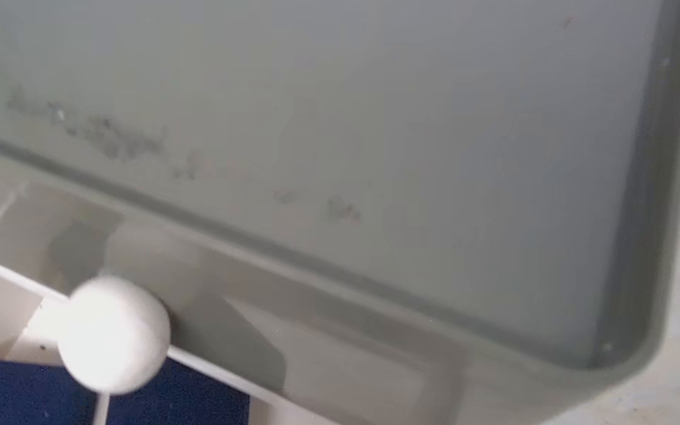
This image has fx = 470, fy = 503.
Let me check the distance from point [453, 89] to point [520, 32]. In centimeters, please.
2.1 cm
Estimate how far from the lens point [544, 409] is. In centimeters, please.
8.9 cm
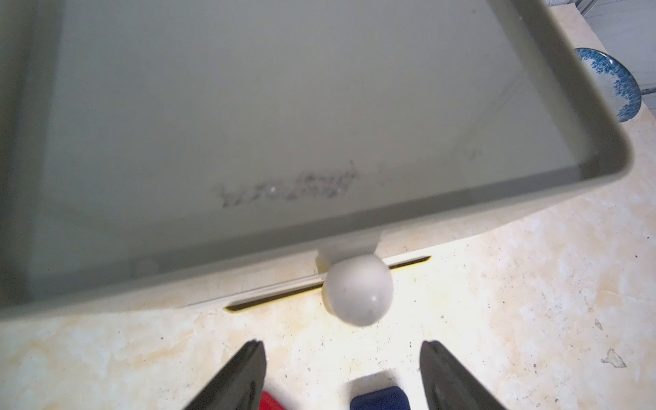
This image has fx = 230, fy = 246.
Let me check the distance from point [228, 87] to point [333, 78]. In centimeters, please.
3.5 cm
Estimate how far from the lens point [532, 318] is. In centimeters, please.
27.0 cm
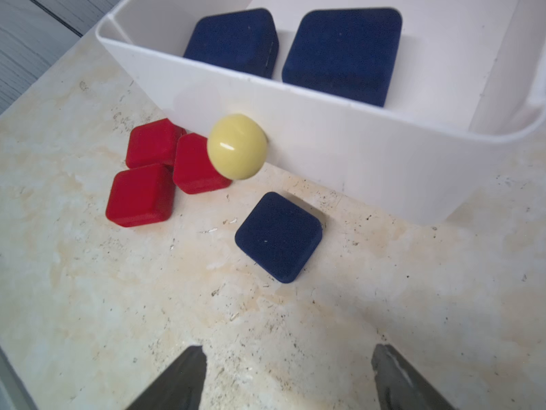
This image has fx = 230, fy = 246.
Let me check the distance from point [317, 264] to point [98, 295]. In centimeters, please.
21.0 cm
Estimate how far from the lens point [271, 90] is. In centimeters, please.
8.5 cm
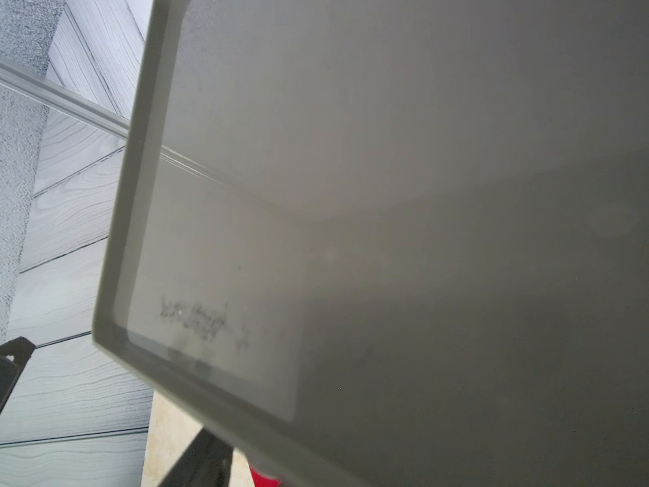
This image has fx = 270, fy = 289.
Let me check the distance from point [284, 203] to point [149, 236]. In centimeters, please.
6.5 cm
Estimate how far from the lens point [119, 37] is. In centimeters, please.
37.9 cm
